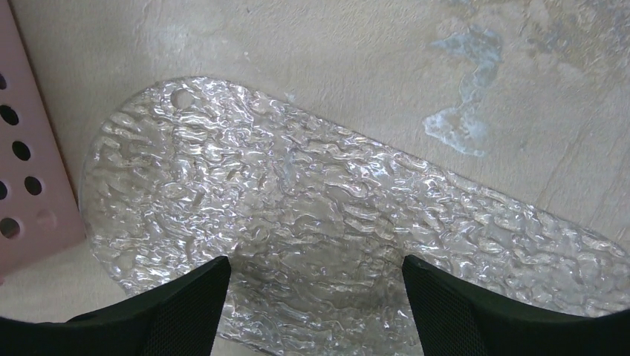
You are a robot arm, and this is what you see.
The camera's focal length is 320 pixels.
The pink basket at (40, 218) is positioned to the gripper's left.
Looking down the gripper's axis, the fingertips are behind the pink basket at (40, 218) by 0.4 inches.
